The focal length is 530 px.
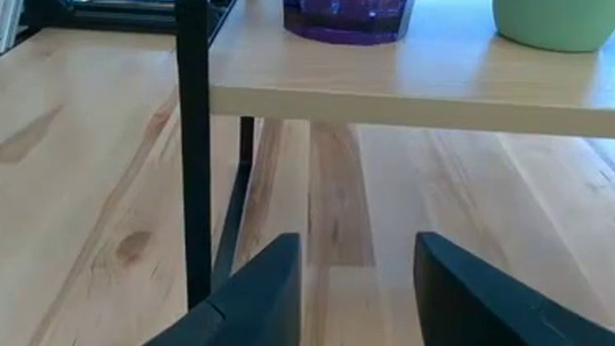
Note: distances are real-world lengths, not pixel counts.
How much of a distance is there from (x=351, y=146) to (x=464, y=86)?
0.873ft

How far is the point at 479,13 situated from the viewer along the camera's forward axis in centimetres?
31.2

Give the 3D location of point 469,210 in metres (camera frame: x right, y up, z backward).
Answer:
(0.121, -0.028, -0.395)

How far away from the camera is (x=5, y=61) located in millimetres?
608

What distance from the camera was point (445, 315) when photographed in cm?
8.7

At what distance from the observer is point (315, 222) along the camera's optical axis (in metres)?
0.37

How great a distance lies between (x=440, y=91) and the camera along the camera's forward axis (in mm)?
200

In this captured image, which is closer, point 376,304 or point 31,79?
point 376,304

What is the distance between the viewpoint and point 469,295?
7.7 centimetres

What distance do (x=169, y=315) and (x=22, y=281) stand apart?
93 millimetres

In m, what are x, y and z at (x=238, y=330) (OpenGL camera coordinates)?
(-0.008, -0.019, -0.066)

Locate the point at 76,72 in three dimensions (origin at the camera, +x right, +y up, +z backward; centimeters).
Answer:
(-25.8, 11.2, -59.3)

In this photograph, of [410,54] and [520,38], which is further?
[520,38]

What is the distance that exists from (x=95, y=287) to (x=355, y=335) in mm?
150

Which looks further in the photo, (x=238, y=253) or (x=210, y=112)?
(x=238, y=253)

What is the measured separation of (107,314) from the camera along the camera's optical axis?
291 millimetres

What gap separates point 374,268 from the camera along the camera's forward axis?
0.34 meters

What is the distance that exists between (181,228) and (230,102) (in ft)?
0.62

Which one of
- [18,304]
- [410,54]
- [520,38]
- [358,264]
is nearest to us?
[410,54]

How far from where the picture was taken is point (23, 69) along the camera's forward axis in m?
0.59

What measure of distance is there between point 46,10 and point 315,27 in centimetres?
61.2

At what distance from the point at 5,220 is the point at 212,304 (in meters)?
0.34

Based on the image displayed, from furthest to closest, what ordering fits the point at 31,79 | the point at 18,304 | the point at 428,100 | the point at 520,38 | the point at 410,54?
the point at 31,79
the point at 18,304
the point at 520,38
the point at 410,54
the point at 428,100
